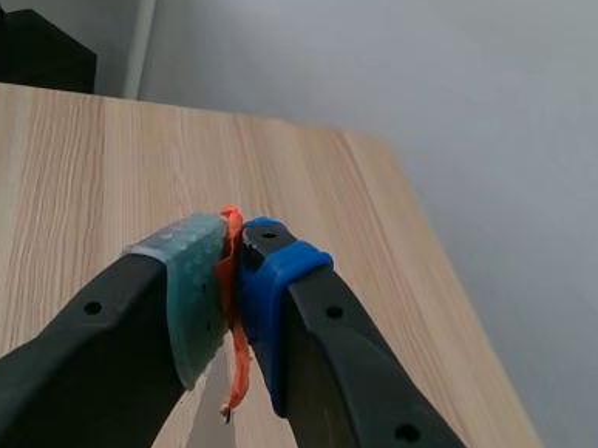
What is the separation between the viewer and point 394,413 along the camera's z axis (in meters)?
0.07

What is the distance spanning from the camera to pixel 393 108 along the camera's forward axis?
107.3 cm

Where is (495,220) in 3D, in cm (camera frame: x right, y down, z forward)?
(34.3, -0.7, 106.2)

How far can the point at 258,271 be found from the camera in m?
0.11

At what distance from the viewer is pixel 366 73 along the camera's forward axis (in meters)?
1.07

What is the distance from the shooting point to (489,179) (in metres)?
1.03

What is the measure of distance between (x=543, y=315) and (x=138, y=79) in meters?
0.98

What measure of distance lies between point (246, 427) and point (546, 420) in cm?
90.8

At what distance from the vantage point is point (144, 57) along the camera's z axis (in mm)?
1318

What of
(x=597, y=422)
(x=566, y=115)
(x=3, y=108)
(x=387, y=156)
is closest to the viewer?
(x=3, y=108)

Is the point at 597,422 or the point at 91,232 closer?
the point at 91,232

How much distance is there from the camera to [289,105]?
46.78 inches

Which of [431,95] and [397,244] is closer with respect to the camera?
[397,244]

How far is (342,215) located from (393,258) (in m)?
0.08

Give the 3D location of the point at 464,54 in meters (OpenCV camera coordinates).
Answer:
(0.262, -0.268, 0.961)

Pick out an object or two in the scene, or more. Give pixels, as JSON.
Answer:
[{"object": "strap", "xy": [235, 376]}]

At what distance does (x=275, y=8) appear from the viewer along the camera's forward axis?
3.632ft

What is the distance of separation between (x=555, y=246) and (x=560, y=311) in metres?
0.13
